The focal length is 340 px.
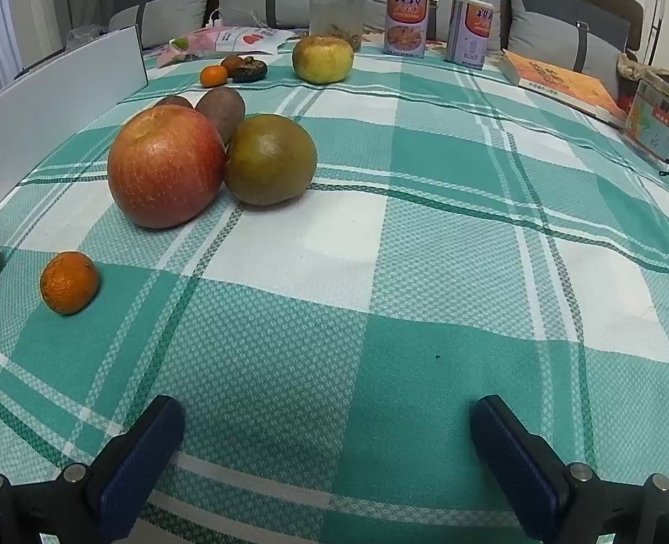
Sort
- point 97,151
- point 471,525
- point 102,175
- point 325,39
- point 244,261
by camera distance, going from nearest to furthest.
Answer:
point 471,525 < point 244,261 < point 102,175 < point 97,151 < point 325,39

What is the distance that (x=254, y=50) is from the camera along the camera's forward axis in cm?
42.9

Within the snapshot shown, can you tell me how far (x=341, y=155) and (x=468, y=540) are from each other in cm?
21.4

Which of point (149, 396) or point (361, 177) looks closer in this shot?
point (149, 396)

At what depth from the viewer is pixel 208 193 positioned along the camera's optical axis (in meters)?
0.16

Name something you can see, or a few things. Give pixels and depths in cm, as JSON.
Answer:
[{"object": "yellow-green fruit", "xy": [322, 59], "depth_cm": 29.1}, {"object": "jar", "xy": [338, 10], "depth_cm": 39.3}, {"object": "green-brown fruit", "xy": [270, 159], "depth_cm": 15.0}, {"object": "book", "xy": [563, 81], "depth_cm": 39.3}, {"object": "red apple", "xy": [166, 165], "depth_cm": 13.8}]

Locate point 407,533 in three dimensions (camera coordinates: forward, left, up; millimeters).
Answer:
(78, -23, -78)

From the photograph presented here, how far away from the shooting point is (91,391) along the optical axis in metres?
0.10

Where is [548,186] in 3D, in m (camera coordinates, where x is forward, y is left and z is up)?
(0.205, -0.154, 0.064)

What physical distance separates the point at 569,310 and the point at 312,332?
0.401 ft

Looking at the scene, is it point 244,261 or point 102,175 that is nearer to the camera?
point 244,261

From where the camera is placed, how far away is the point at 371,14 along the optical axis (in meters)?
0.99

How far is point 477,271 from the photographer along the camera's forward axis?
148mm

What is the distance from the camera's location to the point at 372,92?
0.30 meters

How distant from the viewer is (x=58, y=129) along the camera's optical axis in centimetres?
26.1

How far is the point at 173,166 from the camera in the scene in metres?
0.14

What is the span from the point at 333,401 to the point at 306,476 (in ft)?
0.09

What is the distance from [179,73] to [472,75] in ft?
1.38
